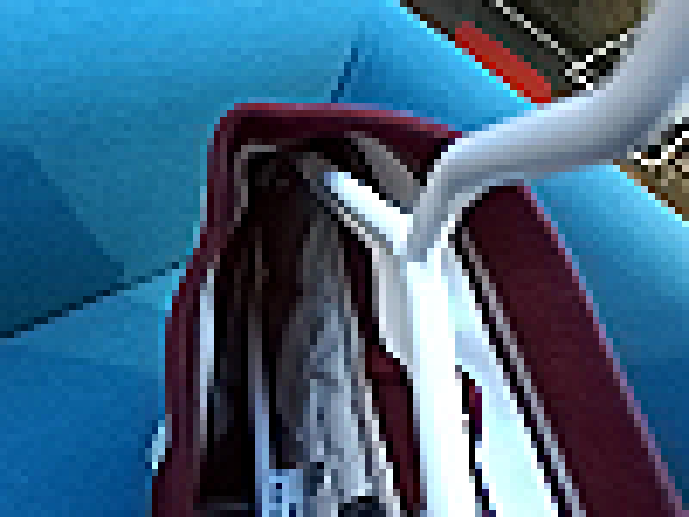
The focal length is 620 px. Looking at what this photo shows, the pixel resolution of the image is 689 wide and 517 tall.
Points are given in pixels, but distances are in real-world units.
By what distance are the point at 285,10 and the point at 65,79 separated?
25.3 centimetres

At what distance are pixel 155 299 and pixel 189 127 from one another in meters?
0.21

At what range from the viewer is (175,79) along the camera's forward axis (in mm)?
513

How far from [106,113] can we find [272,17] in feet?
0.67

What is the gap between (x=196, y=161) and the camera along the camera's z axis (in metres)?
0.60

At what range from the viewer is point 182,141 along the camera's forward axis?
1.852 ft

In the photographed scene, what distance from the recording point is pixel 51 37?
40.8 cm

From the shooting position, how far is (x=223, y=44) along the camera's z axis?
544 mm

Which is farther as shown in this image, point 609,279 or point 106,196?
point 609,279

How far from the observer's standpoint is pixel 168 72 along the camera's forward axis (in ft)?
1.65

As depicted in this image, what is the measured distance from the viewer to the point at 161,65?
49.5 cm

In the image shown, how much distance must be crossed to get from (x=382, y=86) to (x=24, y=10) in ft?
1.38

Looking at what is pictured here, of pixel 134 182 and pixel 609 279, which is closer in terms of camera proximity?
pixel 134 182

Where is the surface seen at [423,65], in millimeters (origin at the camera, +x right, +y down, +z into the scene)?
(89, -222, 724)

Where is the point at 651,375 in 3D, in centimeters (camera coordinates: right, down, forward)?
(41.0, 15.9, 87.5)

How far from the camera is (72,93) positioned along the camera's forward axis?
43.4 centimetres

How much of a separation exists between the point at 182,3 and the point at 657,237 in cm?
62.6

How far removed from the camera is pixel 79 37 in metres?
0.42

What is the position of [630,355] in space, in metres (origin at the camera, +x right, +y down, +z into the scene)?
(0.379, 0.129, 0.865)

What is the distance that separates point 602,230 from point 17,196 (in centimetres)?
65.4
